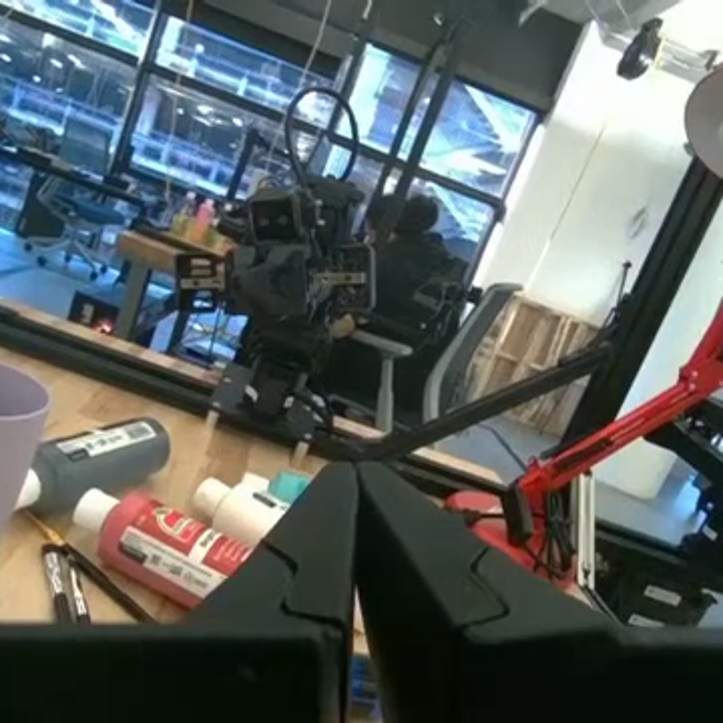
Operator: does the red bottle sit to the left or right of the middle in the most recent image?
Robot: Left.
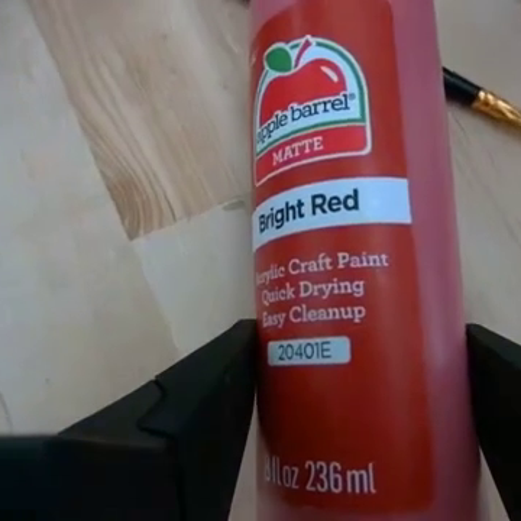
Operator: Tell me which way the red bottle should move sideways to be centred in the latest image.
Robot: Left.
